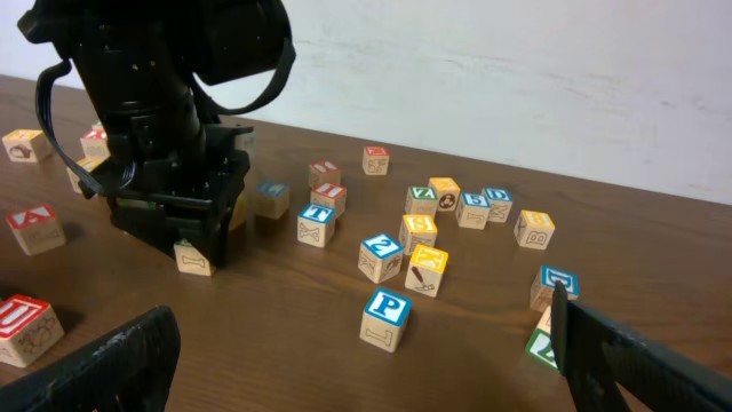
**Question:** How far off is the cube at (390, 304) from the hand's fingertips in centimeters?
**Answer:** Approximately 18.9 centimetres.

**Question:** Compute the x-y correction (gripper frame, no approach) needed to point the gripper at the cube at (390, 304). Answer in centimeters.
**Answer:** 2.0 centimetres to the right, then 11.3 centimetres down.

